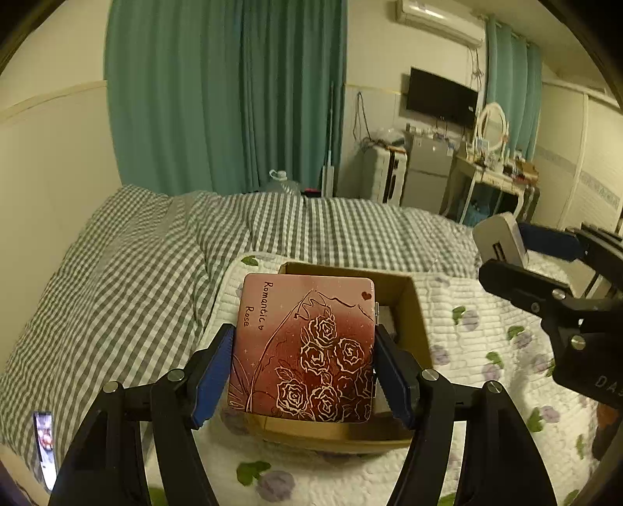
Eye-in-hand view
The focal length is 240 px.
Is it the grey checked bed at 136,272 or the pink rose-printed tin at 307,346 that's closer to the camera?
The pink rose-printed tin.

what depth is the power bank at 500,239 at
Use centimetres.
Around 9.1 centimetres.

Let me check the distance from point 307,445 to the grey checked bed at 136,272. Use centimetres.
Around 37.7 centimetres.

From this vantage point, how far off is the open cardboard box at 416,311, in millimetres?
Around 286 millimetres.

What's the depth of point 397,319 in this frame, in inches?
Around 13.2 inches.

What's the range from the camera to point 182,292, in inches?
Around 14.5 inches.

